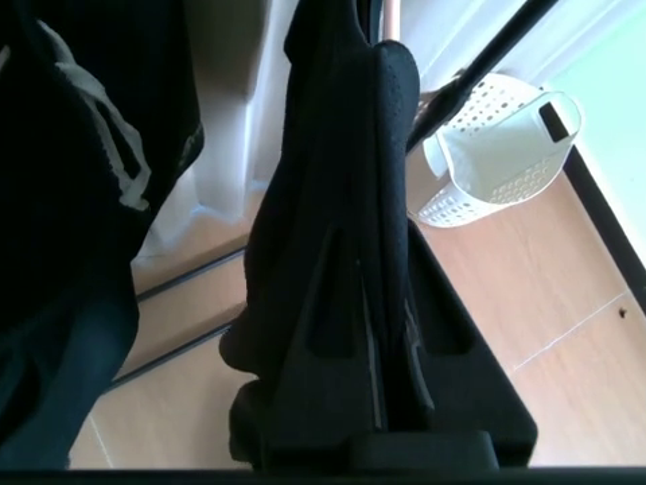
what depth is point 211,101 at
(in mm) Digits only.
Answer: 626
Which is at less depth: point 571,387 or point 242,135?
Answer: point 242,135
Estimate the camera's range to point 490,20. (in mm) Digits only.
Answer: 754
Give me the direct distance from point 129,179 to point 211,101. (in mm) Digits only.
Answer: 366
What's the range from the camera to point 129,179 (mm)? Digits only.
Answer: 297
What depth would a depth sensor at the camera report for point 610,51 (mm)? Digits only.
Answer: 1282
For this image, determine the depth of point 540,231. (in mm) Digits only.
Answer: 1511
